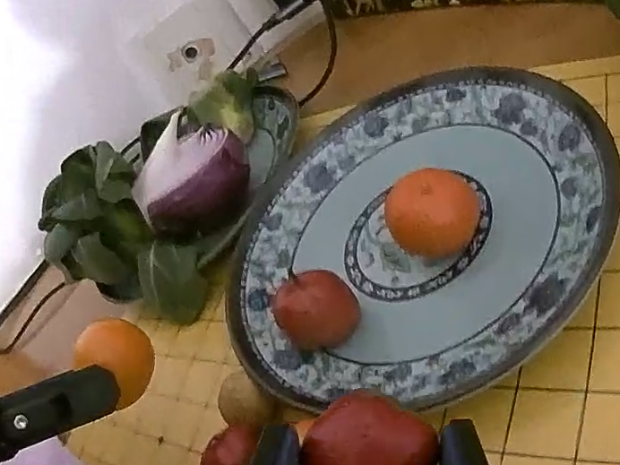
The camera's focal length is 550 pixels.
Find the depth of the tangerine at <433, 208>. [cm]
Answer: 19.4 cm
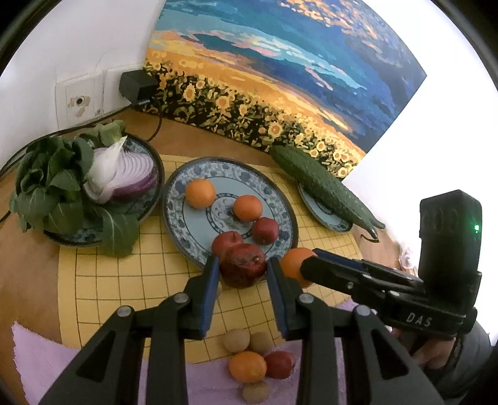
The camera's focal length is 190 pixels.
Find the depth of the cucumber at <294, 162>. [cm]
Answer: 29.2 cm
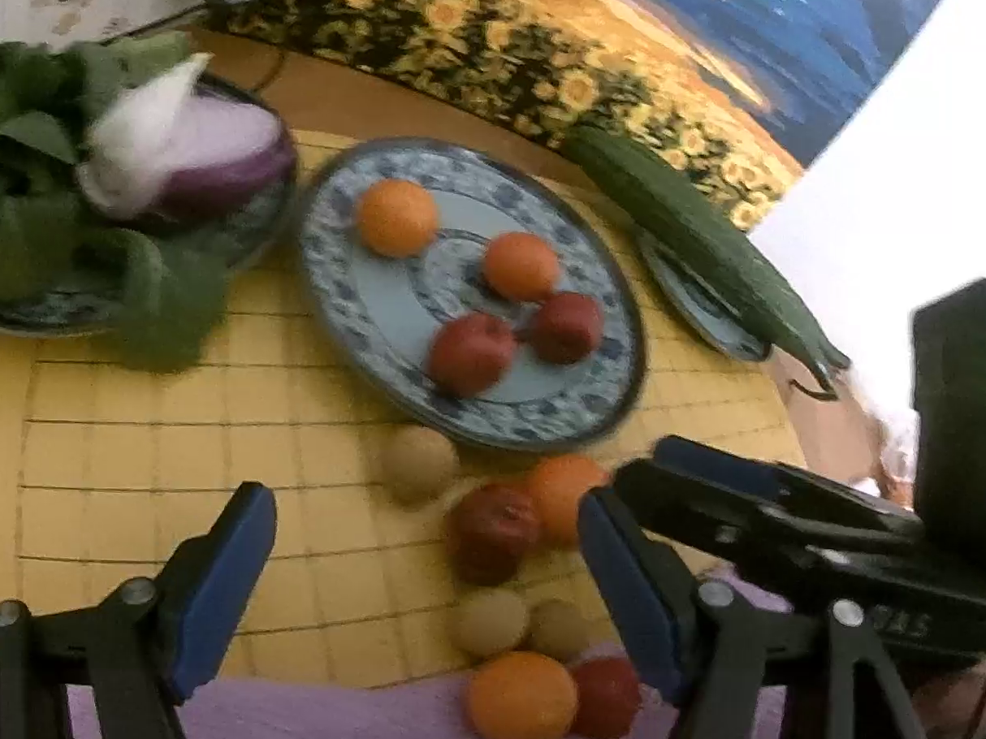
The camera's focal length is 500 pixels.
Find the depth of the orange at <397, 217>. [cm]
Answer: 19.1 cm
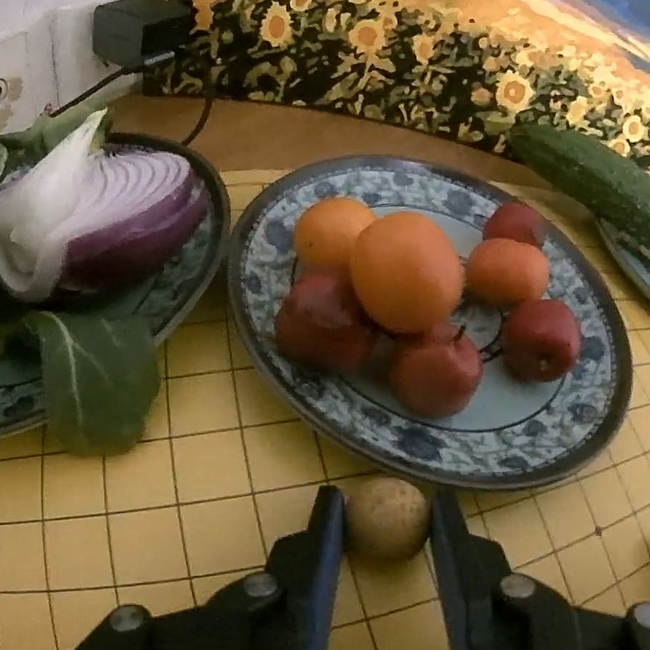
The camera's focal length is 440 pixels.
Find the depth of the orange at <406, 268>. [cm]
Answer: 11.2 cm
